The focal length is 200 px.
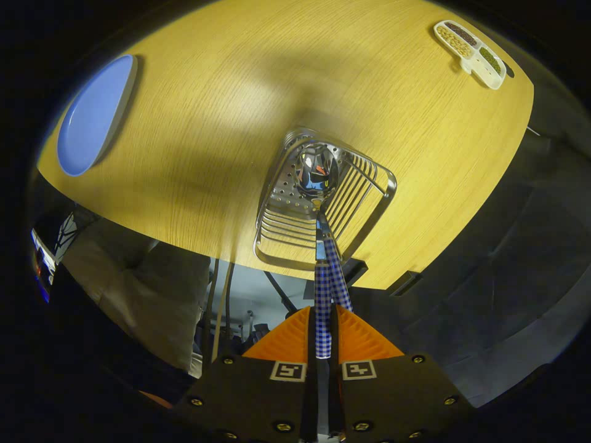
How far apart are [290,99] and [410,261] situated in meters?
0.348

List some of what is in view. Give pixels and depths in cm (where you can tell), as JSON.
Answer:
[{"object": "silver wire cutlery holder", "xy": [320, 203]}, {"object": "blue oval plate", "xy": [94, 113]}, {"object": "yellow wooden table", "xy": [202, 123], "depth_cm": 15.9}, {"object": "metal spoon", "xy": [323, 307], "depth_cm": 12.3}]

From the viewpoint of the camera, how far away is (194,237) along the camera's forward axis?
236 mm

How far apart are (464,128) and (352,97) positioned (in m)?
0.172

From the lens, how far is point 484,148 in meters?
0.177

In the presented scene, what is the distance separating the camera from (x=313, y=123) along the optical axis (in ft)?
0.574

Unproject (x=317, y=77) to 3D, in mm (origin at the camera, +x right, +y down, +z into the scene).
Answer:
(14, -168, 148)

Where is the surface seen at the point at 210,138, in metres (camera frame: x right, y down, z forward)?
(-0.090, -0.096, 0.171)

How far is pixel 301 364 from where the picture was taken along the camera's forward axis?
0.062m

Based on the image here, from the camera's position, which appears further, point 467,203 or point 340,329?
point 467,203

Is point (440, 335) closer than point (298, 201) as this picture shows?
No

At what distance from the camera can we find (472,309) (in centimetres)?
45.1

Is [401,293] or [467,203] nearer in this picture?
[467,203]

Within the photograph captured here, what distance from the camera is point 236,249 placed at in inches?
9.92

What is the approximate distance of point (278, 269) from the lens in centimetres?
28.3

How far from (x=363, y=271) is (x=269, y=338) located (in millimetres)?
236

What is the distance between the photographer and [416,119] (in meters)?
0.170

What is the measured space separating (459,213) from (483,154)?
129mm
